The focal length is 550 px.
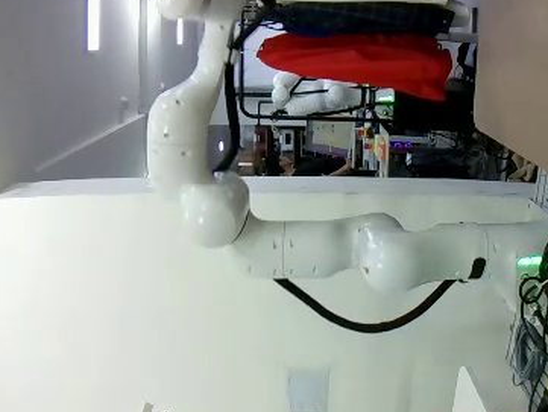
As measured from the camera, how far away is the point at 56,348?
2.11 meters

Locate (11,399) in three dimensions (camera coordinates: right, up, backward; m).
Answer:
(-1.246, -0.839, -2.223)

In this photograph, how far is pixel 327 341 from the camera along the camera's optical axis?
2.00m

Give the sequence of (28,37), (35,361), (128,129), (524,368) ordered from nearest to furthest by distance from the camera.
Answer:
(524,368) → (35,361) → (28,37) → (128,129)

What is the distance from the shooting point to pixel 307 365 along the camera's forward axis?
6.688 feet

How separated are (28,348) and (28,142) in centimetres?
93.4

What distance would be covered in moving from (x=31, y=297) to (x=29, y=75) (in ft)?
3.40

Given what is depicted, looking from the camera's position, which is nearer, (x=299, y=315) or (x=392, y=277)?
(x=392, y=277)

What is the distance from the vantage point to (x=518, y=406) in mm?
1052

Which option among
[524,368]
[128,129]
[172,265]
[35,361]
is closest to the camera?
[524,368]

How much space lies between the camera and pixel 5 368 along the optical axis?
2175 mm

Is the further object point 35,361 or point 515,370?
point 35,361

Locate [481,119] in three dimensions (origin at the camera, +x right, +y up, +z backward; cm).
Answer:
(41.6, 18.4, -104.6)

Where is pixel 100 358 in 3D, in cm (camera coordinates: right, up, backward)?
(-72.3, -59.7, -210.4)

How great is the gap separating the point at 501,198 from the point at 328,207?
693 mm

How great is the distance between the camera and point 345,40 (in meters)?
2.10

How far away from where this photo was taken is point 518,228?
100.8 centimetres

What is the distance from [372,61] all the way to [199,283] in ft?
3.51

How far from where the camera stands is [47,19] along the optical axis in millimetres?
2528

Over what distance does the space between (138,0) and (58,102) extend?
1.54m

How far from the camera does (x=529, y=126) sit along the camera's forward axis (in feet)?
2.66

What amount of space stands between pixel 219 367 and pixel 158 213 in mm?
645

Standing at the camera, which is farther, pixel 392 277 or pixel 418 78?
pixel 418 78
